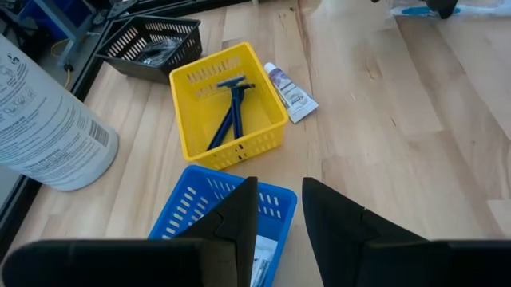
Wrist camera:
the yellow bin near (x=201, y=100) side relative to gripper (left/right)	left
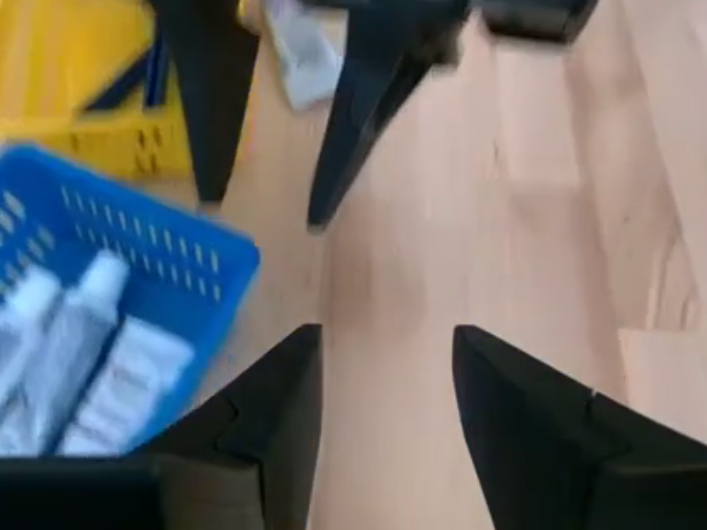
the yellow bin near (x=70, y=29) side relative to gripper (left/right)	left
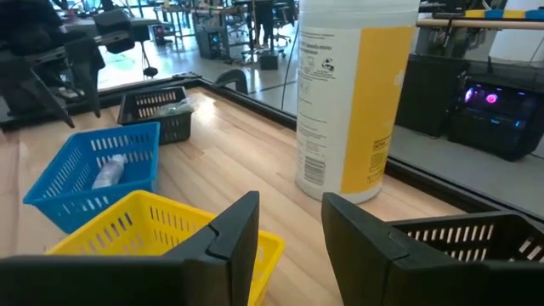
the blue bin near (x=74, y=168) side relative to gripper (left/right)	left
